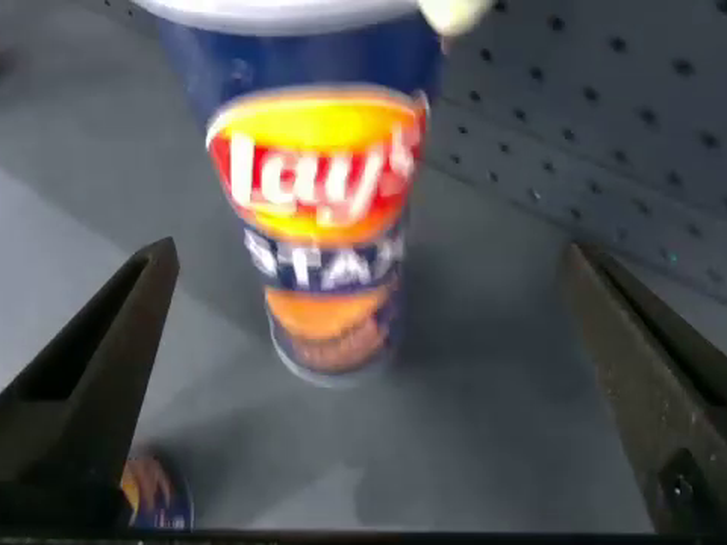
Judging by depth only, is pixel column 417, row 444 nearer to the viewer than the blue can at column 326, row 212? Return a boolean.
False

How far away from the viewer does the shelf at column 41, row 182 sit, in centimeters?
About 31.3 cm

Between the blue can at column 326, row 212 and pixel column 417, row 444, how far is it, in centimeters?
About 16.2 cm

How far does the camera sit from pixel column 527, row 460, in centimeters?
About 23.4 cm

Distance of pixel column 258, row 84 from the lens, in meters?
About 0.077 m

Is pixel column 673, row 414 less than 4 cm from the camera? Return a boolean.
False

